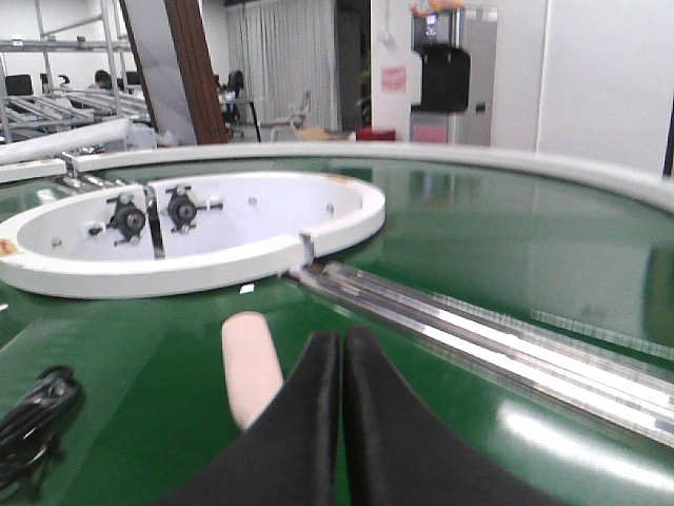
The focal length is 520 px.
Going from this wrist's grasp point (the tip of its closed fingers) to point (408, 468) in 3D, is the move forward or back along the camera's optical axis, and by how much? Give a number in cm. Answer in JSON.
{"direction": "back", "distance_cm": 5.6}

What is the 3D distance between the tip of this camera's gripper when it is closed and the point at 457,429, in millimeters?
298

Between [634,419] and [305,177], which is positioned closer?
[634,419]

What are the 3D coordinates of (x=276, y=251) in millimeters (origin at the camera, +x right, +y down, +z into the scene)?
(-78, 20, 667)

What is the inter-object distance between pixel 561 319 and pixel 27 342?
54.8 cm

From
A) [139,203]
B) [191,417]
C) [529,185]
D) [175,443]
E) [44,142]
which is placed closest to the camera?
[175,443]

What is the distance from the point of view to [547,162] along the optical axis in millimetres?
1254

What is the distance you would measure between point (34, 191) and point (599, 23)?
10.094 ft

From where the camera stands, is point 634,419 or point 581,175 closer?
point 634,419

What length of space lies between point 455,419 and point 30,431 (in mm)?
311

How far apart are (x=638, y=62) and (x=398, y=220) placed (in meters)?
2.751

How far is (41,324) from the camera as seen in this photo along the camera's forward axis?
570mm

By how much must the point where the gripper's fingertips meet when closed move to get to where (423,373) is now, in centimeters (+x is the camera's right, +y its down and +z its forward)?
(7.5, 9.0, 33.3)

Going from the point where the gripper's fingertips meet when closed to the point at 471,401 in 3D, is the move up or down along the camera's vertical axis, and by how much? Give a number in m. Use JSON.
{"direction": "down", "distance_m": 0.101}

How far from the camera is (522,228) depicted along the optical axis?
84.9 centimetres

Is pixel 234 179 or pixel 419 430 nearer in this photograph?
pixel 419 430

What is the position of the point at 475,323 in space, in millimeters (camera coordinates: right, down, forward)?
(143, 90, 539)

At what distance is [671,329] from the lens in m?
0.514

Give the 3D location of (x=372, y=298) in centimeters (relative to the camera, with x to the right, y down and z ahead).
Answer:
(4.1, 7.4, 60.8)

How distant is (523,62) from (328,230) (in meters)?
3.107

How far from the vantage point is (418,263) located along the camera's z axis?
71.7 cm

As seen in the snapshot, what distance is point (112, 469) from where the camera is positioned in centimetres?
35.8

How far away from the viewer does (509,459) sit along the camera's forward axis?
0.352m

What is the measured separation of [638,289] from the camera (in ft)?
1.984

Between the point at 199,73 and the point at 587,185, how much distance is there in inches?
57.68

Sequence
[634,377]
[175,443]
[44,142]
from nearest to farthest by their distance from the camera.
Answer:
1. [175,443]
2. [634,377]
3. [44,142]

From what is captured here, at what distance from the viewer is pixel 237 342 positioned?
1.325 ft
